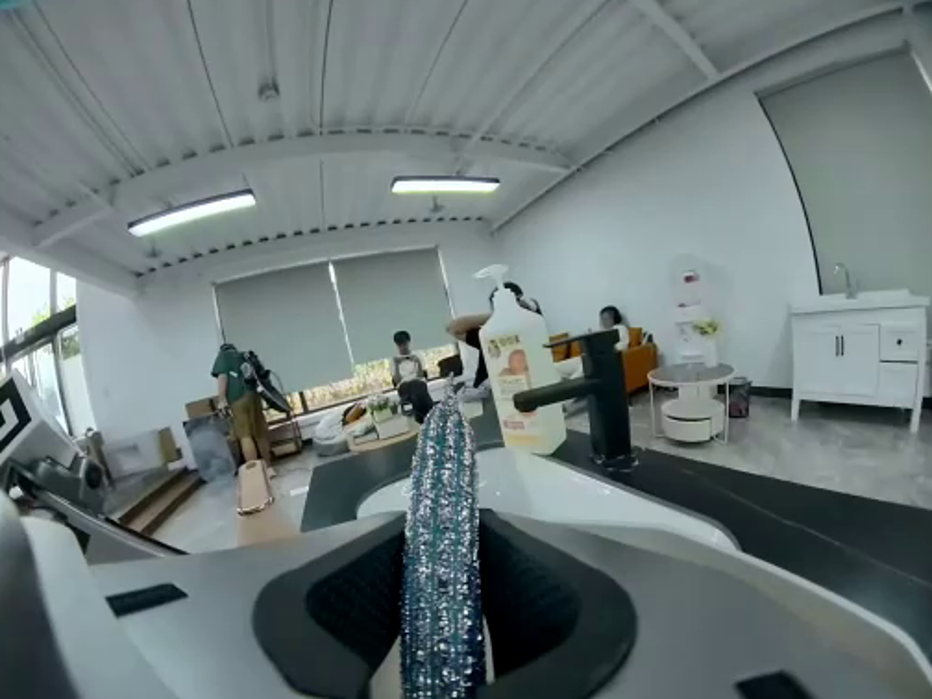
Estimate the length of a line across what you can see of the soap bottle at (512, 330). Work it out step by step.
True size ≈ 30.8 cm
Edges: (496, 264), (542, 453)
Apparent size = √((542 − 496)² + (453 − 264)²) = 195 px
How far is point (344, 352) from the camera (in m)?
3.59
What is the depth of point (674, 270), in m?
2.09
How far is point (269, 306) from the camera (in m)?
3.18
